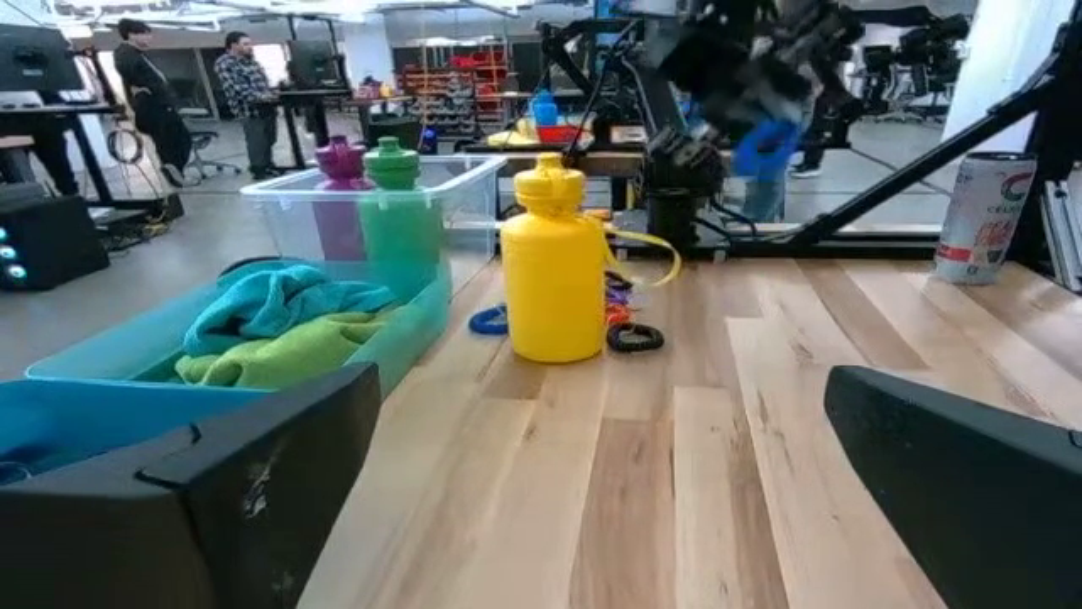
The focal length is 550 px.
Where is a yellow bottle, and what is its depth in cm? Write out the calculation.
Location: (553, 251)
Edges: (544, 153), (563, 360)
Apparent span = √((563 - 544)² + (360 - 153)²) = 208 px
True span ≈ 18.2 cm
Depth = focal length · true span / apparent span = 550 · 18.2 / 208 = 48.1 cm
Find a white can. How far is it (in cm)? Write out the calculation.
Location: (993, 183)
Edges: (965, 283), (1002, 153)
Apparent span = √((1002 - 965)² + (283 - 153)²) = 135 px
True span ≈ 14.9 cm
Depth = focal length · true span / apparent span = 550 · 14.9 / 135 = 60.7 cm
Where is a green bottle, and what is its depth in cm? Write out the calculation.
Location: (399, 210)
Edges: (398, 262), (406, 151)
Apparent span = √((406 - 398)² + (262 - 151)²) = 111 px
True span ≈ 12.0 cm
Depth = focal length · true span / apparent span = 550 · 12.0 / 111 = 59.5 cm
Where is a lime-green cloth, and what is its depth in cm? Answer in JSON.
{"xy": [267, 362], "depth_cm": 39.6}
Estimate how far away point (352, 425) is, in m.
0.08
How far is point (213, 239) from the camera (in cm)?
327.0
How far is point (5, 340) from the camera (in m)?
2.06
